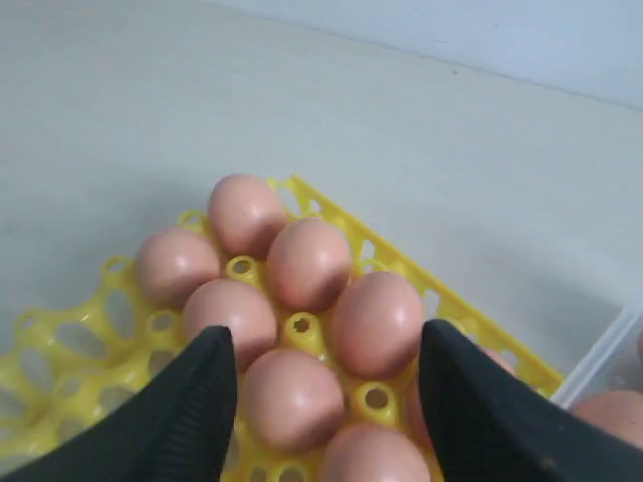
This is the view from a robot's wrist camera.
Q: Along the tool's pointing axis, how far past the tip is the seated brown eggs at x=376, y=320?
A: The axial distance from the jaws to the seated brown eggs at x=376, y=320 is 8.0 cm.
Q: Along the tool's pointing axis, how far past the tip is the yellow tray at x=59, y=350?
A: The axial distance from the jaws to the yellow tray at x=59, y=350 is 10.7 cm.
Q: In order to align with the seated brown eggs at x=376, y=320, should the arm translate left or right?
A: Relative to my fingers, the seated brown eggs at x=376, y=320 is on my right.
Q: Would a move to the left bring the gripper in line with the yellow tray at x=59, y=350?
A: yep
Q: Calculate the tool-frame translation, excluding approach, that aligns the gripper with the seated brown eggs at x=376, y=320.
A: The in-plane displacement from the gripper axis to the seated brown eggs at x=376, y=320 amounts to 2.3 cm right and 3.9 cm down.
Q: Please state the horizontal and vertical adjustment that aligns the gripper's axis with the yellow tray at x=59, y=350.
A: In the gripper frame, pointing the fingers straight at the yellow tray at x=59, y=350 calls for a shift of 12.7 cm left and 7.1 cm down.
